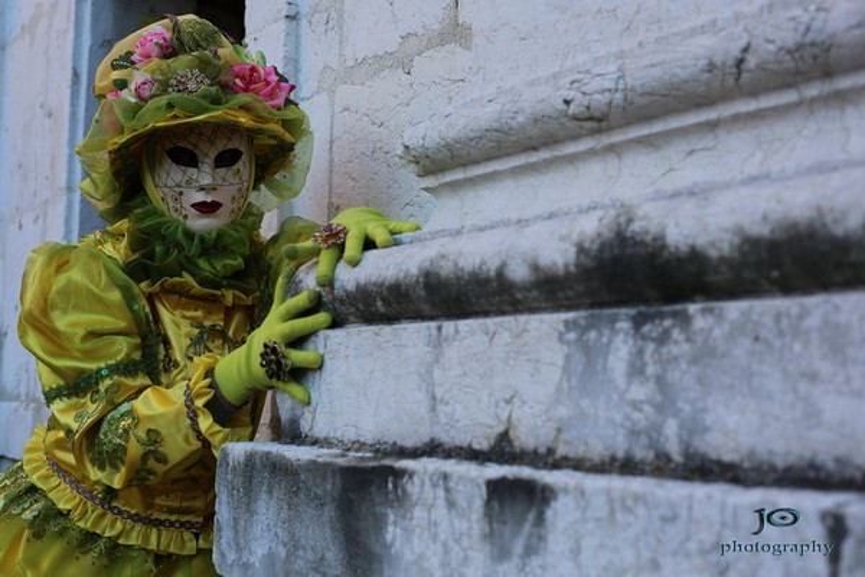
[INFO] the decorated face mask located at (201, 173) breadth: 0.17 metres
[INFO] width across the green and yellow hat located at (191, 95): 0.35 metres
[INFO] the green glove located at (352, 240) camera range: 1.91 metres
[INFO] the green and yellow hat located at (191, 95) z distance from camera: 2.33 metres
